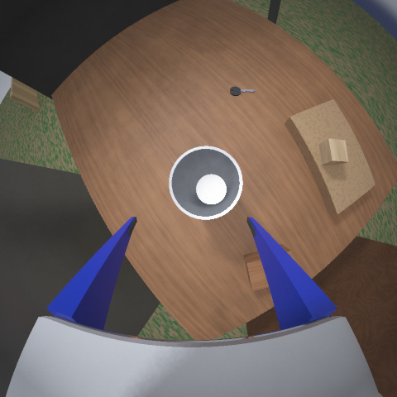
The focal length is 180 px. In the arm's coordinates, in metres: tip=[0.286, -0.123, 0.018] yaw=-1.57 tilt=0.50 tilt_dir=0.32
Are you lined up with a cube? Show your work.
Cube: pixel (333, 152)
Where the gripper would land: (198, 215)
Offset right in the image ≈ 0.187 m
Offset up in the image ≈ 0.084 m
Image right, in the arm's axes = (cos(yaw), sin(yaw)) = (cos(-1.57), sin(-1.57)) = (0.001, -1.000)
Image up, in the arm's axes = (-sin(yaw), cos(yaw)) = (1.000, 0.001)
Move = offset right · image right + offset up · image up = 0.187 · (0.001, -1.000) + 0.084 · (1.000, 0.001) = (0.084, -0.187) m
Goal = tip + move = (0.286, -0.123) + (0.084, -0.187) = (0.370, -0.310) m
Distance to move = √(0.084² + (-0.187)²) = 0.205 m
Lined up (within 0.02 m)? 0.205 ≥ 0.02, so no
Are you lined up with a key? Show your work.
Key: pixel (238, 91)
Where the gripper would land: (198, 215)
Offset right in the image ≈ 0.058 m
Offset up in the image ≈ 0.212 m
Image right, in the arm's axes = (cos(yaw), sin(yaw)) = (cos(-1.57), sin(-1.57)) = (0.001, -1.000)
Image up, in the arm's axes = (-sin(yaw), cos(yaw)) = (1.000, 0.001)
Move = offset right · image right + offset up · image up = 0.058 · (0.001, -1.000) + 0.212 · (1.000, 0.001) = (0.212, -0.058) m
Goal = tip + move = (0.286, -0.123) + (0.212, -0.058) = (0.498, -0.181) m
Distance to move = √(0.212² + (-0.058)²) = 0.220 m
Lined up (within 0.02 m)? 0.220 ≥ 0.02, so no
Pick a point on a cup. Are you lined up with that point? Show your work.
Cup: pixel (205, 183)
Where the gripper would land: (198, 215)
Offset right in the image ≈ -0.002 m
Offset up in the image ≈ 0.044 m
Image right, in the arm's axes = (cos(yaw), sin(yaw)) = (cos(-1.57), sin(-1.57)) = (0.001, -1.000)
Image up, in the arm's axes = (-sin(yaw), cos(yaw)) = (1.000, 0.001)
Move = offset right · image right + offset up · image up = -0.002 · (0.001, -1.000) + 0.044 · (1.000, 0.001) = (0.044, 0.002) m
Goal = tip + move = (0.286, -0.123) + (0.044, 0.002) = (0.330, -0.121) m
Distance to move = √(0.044² + 0.002²) = 0.044 m
Lined up (within 0.02 m)? 0.044 ≥ 0.02, so no
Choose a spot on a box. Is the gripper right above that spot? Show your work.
Box: pixel (331, 178)
Where the gripper would land: (198, 215)
Offset right in the image ≈ 0.202 m
Offset up in the image ≈ 0.052 m
Image right, in the arm's axes = (cos(yaw), sin(yaw)) = (cos(-1.57), sin(-1.57)) = (0.001, -1.000)
Image up, in the arm's axes = (-sin(yaw), cos(yaw)) = (1.000, 0.001)
Move = offset right · image right + offset up · image up = 0.202 · (0.001, -1.000) + 0.052 · (1.000, 0.001) = (0.052, -0.202) m
Goal = tip + move = (0.286, -0.123) + (0.052, -0.202) = (0.338, -0.325) m
Distance to move = √(0.052² + (-0.202)²) = 0.209 m
Lined up (within 0.02 m)? 0.209 ≥ 0.02, so no
